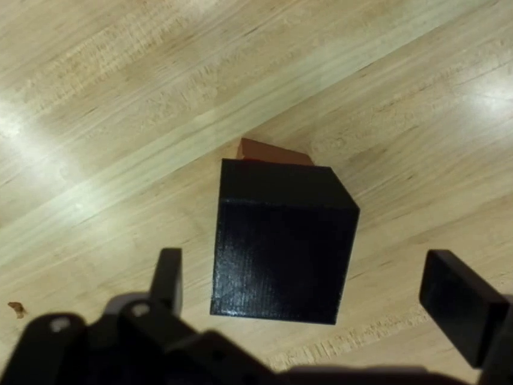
The black block at (287, 212) has a width of 6.6 cm.
